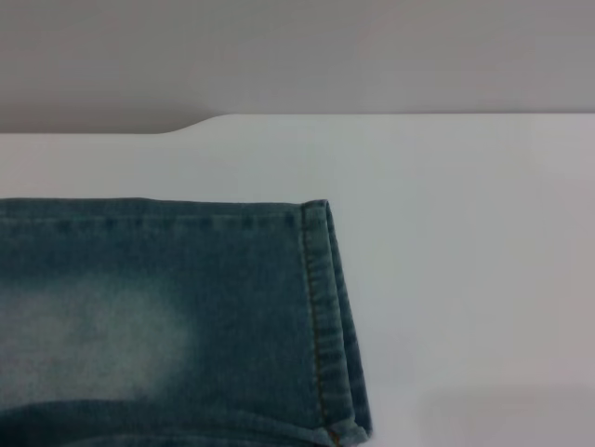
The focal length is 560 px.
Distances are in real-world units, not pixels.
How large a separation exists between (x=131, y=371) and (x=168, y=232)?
0.316 feet

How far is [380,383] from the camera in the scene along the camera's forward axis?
1.007 feet

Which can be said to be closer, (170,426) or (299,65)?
(170,426)

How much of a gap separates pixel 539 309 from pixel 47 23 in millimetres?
362

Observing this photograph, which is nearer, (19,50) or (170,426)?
(170,426)

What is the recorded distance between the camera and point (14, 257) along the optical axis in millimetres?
355

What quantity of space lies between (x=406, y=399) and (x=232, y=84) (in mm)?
257

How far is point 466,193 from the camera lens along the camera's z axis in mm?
398

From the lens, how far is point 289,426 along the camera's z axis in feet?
0.91

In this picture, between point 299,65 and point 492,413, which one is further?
point 299,65

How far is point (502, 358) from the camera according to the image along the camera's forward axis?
316mm

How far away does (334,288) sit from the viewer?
0.34 meters

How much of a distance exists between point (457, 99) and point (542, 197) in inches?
4.09

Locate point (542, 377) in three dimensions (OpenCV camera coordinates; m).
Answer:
(0.130, 0.083, 0.310)

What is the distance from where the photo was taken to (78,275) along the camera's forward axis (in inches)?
13.66

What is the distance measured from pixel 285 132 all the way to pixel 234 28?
0.09 metres

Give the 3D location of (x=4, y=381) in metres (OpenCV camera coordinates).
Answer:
(-0.160, 0.084, 0.304)

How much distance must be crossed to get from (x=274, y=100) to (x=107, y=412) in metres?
0.26

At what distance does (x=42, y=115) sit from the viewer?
1.448ft

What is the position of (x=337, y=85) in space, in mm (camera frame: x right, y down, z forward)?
(25, -106, 428)

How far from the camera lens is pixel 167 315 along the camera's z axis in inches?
12.96
